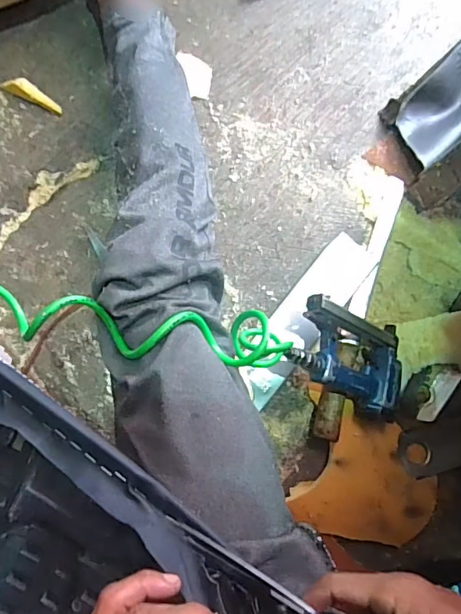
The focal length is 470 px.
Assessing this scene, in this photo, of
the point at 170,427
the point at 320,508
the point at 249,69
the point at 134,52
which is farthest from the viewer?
the point at 249,69

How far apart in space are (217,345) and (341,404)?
0.971ft

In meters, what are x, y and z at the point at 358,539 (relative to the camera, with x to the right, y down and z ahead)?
(0.190, 0.344, 0.659)

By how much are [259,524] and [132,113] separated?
1.451 ft

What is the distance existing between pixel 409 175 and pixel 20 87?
556 millimetres

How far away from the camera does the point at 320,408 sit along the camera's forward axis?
673mm

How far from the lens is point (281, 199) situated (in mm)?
725

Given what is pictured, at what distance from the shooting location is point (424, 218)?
733mm

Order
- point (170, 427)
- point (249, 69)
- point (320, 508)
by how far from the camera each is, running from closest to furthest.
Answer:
point (170, 427)
point (320, 508)
point (249, 69)

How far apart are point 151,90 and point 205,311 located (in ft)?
0.835

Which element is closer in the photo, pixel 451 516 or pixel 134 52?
pixel 134 52

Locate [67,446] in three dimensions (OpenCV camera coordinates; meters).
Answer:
(-0.117, 0.101, 0.332)

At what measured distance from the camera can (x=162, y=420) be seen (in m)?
0.407

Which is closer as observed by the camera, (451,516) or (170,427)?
(170,427)

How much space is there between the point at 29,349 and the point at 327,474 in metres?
0.464

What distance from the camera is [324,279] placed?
2.343ft

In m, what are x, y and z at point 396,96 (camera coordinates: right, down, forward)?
(0.246, -0.306, 0.745)

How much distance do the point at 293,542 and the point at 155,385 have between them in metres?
0.189

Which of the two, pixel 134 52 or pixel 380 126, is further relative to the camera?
pixel 380 126

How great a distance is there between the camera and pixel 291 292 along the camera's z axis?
71.1 centimetres

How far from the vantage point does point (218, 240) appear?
71.0 centimetres

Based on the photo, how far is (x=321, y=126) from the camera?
28.99 inches

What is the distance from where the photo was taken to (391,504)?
2.208 ft
